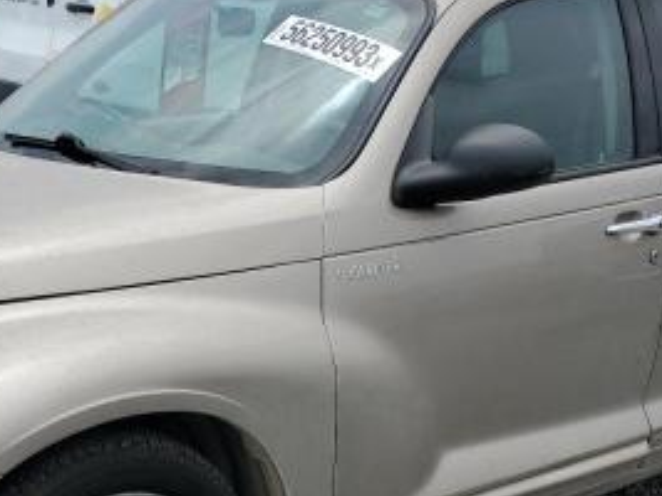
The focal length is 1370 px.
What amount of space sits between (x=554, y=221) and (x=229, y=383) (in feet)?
3.54

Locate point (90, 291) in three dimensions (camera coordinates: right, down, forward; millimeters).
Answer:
(-483, 86, 2723)

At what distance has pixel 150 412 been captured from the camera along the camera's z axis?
267 cm

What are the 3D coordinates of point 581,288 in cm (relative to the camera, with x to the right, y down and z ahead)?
(63, 11, 353)

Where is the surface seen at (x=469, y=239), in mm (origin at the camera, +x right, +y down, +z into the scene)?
(325, -18, 3282)

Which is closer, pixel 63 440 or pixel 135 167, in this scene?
pixel 63 440

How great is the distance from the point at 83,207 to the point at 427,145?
2.79ft

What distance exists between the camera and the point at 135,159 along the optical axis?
10.7 ft

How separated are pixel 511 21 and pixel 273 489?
1395mm

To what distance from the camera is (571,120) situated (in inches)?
145

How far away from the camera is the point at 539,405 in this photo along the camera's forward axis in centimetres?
350

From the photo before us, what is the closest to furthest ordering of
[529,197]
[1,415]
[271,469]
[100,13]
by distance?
[1,415], [271,469], [529,197], [100,13]

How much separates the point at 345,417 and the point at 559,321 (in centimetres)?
74

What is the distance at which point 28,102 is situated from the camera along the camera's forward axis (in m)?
3.80

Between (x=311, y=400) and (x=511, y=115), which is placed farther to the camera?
(x=511, y=115)

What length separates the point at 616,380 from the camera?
3703 mm

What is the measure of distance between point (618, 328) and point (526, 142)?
0.73 m

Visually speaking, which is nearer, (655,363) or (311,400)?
(311,400)

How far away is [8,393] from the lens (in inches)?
97.5

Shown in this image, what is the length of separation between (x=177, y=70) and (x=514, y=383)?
47.1 inches

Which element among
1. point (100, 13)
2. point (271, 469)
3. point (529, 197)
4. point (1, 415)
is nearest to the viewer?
point (1, 415)

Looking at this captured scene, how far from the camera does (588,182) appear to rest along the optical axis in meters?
3.61

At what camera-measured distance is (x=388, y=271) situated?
3.12 meters
